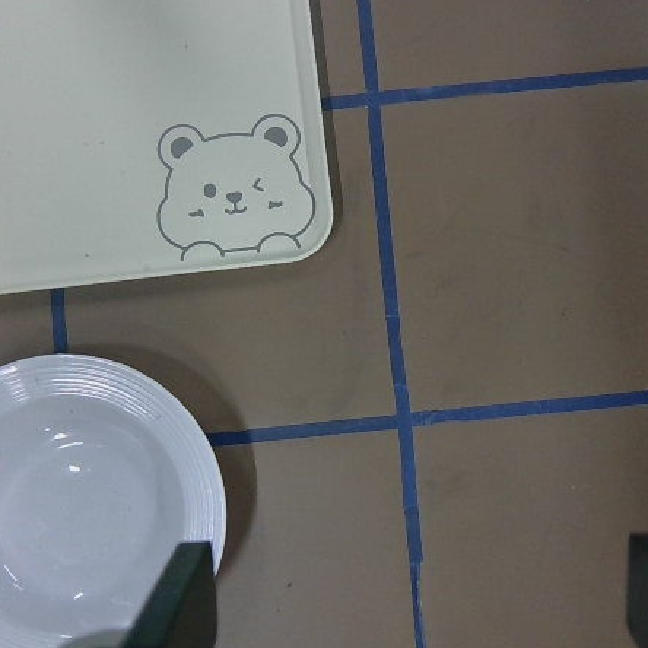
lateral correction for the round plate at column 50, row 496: Left.
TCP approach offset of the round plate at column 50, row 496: 31.6 cm.
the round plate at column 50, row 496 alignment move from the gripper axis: Left 24.0 cm / down 11.4 cm.
